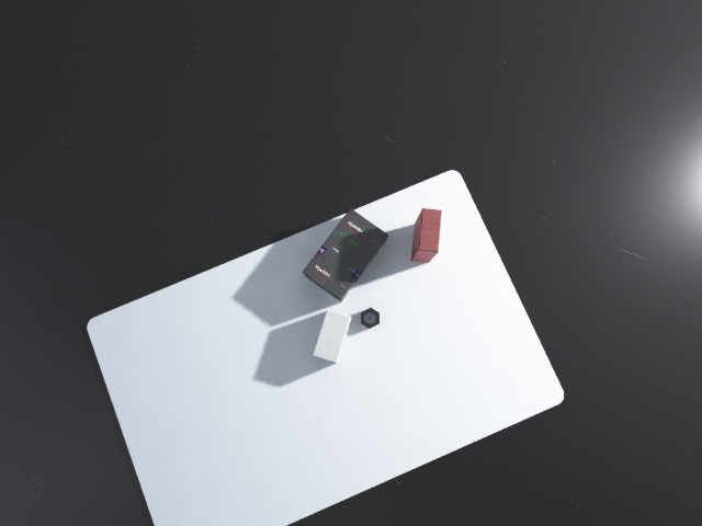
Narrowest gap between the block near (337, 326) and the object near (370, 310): 1.0 cm
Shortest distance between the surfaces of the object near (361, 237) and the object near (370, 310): 2.3 cm
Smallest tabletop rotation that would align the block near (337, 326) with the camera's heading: 19 deg
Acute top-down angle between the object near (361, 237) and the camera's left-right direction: 54 deg
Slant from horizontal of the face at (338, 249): 0 deg
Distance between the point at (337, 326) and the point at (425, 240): 12.2 cm
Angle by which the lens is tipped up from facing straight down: 9 deg
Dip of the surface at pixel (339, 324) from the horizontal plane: 0 deg
